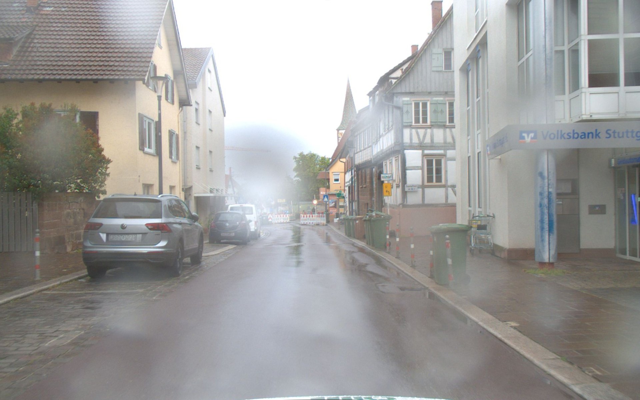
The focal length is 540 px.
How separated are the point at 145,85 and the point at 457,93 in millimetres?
13500

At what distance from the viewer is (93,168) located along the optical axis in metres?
15.4

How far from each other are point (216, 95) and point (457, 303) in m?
35.4

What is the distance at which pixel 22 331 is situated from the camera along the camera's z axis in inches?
248

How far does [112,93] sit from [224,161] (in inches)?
893

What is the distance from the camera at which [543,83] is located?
36.1 ft

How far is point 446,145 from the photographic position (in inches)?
1028

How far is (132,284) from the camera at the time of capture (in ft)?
33.2

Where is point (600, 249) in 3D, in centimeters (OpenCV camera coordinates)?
(681, 124, 1331)

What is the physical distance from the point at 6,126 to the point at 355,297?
10.7 metres

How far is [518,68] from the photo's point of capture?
13509 mm

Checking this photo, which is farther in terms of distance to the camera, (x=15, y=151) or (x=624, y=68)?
(x=15, y=151)

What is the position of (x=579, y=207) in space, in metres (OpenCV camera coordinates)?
(6.29, 0.25, 13.30)

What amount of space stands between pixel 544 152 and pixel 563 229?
3.17 meters

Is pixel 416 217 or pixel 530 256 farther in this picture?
pixel 416 217

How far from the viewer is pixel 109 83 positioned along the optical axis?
22.6 meters

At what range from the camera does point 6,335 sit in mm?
6161

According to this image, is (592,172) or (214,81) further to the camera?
(214,81)

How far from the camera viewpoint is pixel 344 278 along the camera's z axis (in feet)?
36.7

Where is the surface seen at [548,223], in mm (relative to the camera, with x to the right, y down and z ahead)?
(4560, 523, 11013)

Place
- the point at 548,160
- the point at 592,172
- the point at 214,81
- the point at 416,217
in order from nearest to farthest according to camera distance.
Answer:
1. the point at 548,160
2. the point at 592,172
3. the point at 416,217
4. the point at 214,81

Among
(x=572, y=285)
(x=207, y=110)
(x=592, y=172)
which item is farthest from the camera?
(x=207, y=110)

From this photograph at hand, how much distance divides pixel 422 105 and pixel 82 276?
19.2m
